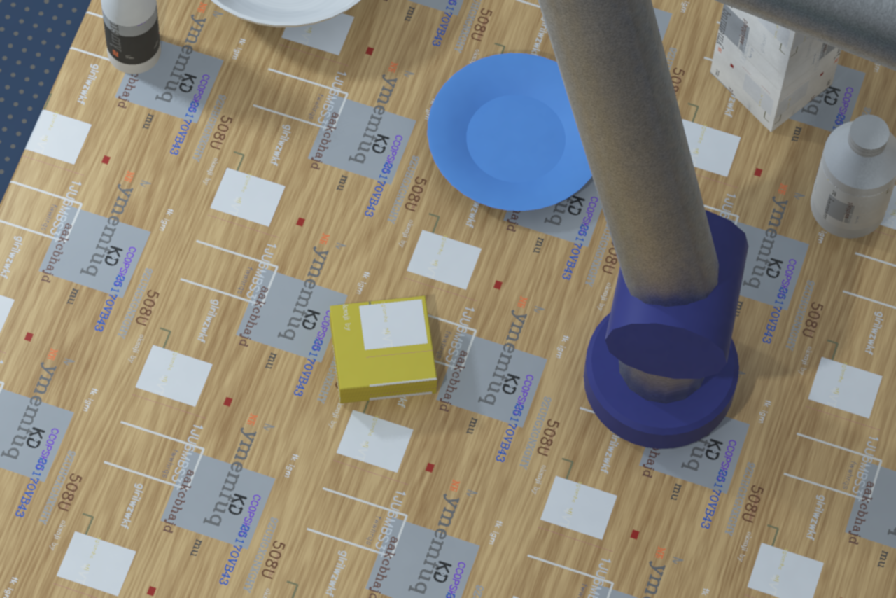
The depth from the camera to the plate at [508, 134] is 2.73 m.
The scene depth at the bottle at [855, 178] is 2.63 m.
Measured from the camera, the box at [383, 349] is 2.62 m away.
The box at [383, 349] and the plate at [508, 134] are 0.22 m apart.
